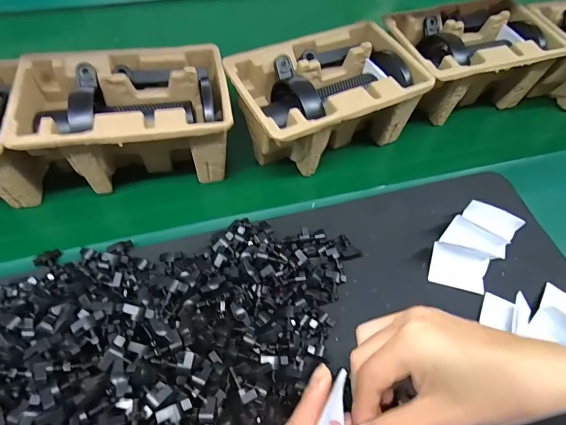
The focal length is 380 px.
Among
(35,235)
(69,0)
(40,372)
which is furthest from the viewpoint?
(69,0)

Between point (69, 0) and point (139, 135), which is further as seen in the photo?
point (69, 0)

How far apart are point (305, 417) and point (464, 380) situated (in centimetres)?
8.8

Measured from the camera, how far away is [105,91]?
0.440 meters

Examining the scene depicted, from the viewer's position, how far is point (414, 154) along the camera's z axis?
1.994 feet

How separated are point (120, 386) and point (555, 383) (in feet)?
0.888

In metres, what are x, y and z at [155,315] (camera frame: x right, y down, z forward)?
(-0.112, 0.090, 0.330)

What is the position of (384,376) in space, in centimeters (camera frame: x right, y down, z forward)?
(5.9, 9.6, 22.0)

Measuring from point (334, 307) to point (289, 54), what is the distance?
310 mm

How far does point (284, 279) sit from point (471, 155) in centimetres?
44.8

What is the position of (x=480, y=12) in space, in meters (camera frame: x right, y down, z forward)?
(0.291, -0.294, 0.561)

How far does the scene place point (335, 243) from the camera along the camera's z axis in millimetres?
434

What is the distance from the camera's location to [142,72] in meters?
0.453

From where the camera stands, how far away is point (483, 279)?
42.0cm

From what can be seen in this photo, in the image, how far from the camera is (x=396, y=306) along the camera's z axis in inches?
15.79

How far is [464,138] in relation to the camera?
632 mm

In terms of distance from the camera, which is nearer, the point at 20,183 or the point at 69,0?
the point at 20,183

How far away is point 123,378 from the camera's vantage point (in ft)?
0.874

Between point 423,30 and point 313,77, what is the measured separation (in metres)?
0.188

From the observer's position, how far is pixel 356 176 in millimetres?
562

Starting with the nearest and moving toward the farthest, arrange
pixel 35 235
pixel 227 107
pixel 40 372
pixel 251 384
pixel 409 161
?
pixel 40 372
pixel 251 384
pixel 227 107
pixel 35 235
pixel 409 161

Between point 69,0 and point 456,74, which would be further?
point 69,0

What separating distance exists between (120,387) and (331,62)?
445 mm
